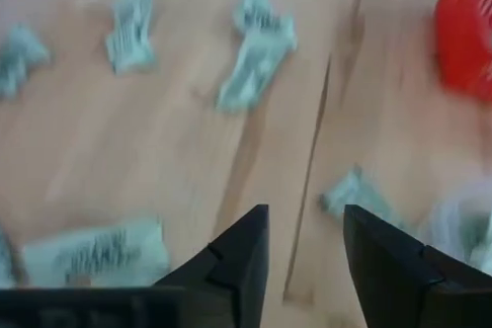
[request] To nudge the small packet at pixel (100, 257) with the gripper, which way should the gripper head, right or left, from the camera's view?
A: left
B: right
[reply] A: left
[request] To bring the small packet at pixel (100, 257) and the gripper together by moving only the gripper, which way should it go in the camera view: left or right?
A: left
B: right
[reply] A: left
